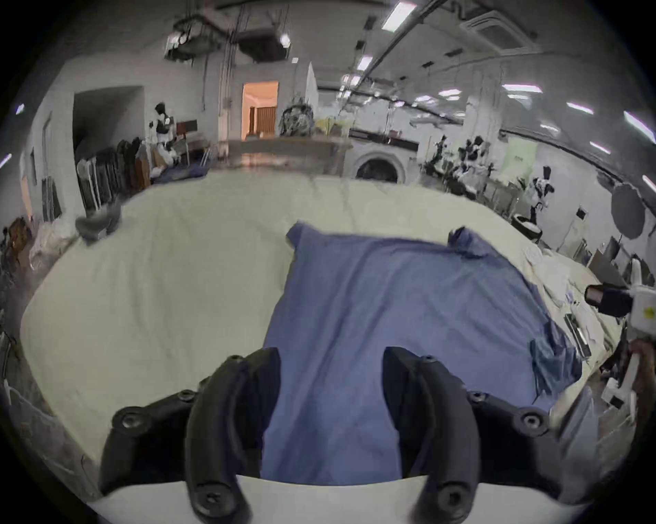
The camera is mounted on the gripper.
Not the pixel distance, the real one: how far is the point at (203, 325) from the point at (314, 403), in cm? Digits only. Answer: 17.4
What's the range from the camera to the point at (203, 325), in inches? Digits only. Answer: 8.8
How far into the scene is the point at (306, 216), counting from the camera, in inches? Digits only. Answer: 19.9
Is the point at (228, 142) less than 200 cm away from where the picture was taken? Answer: yes
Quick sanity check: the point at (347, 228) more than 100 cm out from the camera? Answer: no
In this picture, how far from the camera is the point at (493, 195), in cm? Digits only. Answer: 402.6
